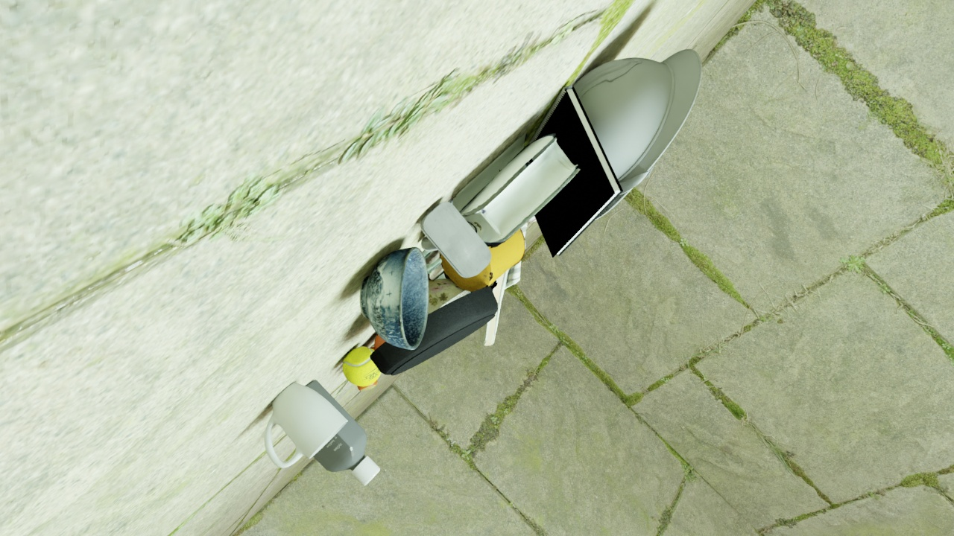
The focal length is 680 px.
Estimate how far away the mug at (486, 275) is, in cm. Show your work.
Opposite edges: (444, 272), (524, 246)
Real size ≈ 12.8 cm
Apparent size = √((524 - 444)² + (272 - 246)²) = 84 px
Distance = focal length × real size / apparent size = 680 × 12.8 / 84 = 103.6 cm
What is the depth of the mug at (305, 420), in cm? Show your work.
Opposite edges: (326, 399), (269, 457)
Real size ≈ 11.2 cm
Apparent size = √((326 - 269)² + (457 - 399)²) = 81 px
Distance = focal length × real size / apparent size = 680 × 11.2 / 81 = 94.0 cm
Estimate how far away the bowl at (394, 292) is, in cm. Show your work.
Opposite edges: (410, 247), (410, 350)
Real size ≈ 11.5 cm
Apparent size = 350 - 247 = 103 px
Distance = focal length × real size / apparent size = 680 × 11.5 / 103 = 75.9 cm
